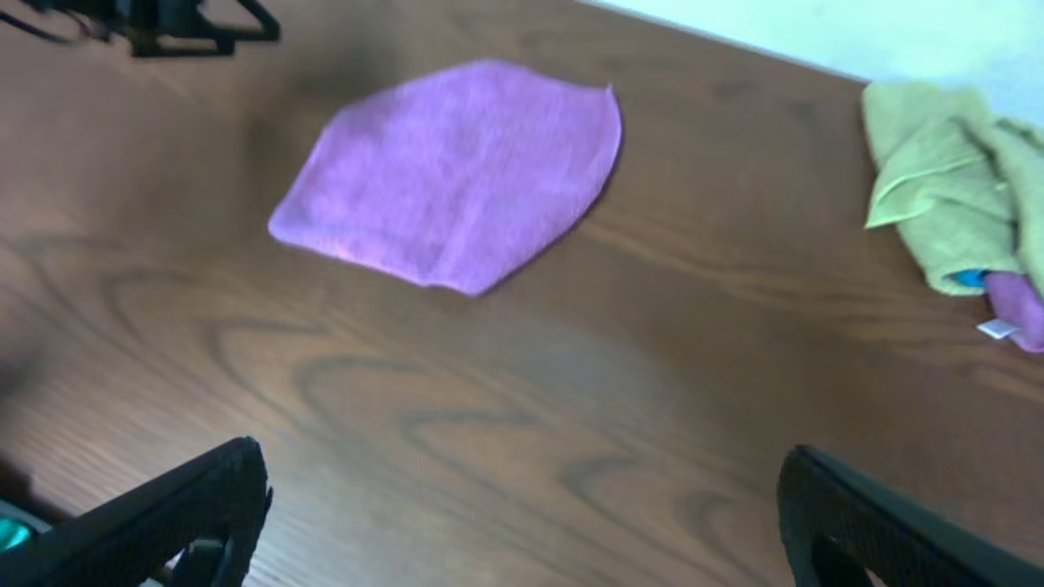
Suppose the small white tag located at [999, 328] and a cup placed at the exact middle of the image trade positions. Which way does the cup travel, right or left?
right
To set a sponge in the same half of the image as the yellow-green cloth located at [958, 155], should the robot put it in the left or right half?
right
